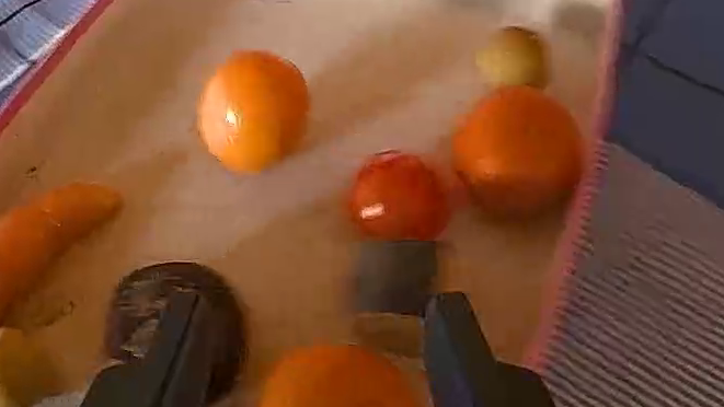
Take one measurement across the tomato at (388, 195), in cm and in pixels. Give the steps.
Physical span ≈ 2.8 cm
Opposite edges: (348, 195), (446, 195)
Span in the image = 446 − 348 = 98 px
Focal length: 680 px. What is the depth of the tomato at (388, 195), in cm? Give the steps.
Distance = focal length × physical span ÷ span in the image = 680 × 2.8 ÷ 98 = 19.4 cm
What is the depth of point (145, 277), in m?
0.183
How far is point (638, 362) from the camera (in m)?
0.172
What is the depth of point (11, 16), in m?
0.312
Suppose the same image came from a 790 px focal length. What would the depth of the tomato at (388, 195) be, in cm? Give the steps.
Distance = focal length × physical span ÷ span in the image = 790 × 2.8 ÷ 98 = 22.6 cm
